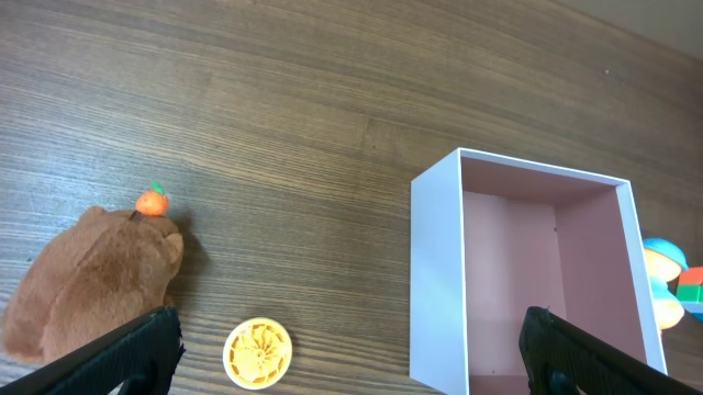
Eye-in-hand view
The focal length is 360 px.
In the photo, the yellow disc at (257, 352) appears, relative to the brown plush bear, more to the right.
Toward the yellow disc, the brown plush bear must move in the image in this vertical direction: down.
